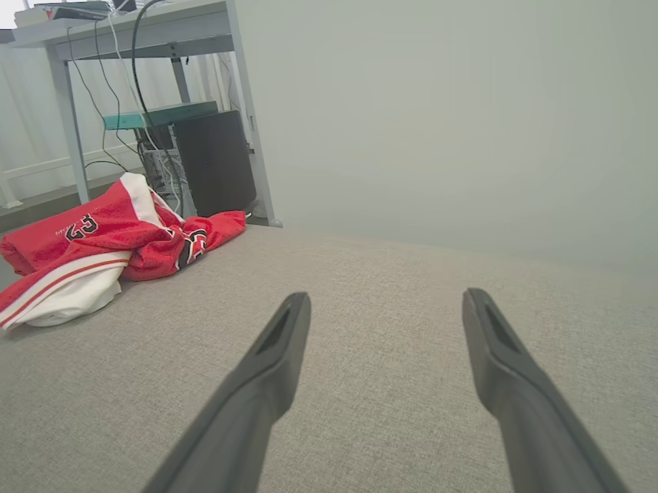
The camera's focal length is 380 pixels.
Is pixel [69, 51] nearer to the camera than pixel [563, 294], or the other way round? pixel [563, 294]
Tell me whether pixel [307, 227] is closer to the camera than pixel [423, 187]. No.
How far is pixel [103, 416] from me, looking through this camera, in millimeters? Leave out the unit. 292
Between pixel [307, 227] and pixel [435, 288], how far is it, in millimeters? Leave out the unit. 660
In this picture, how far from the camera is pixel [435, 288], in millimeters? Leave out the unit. 383
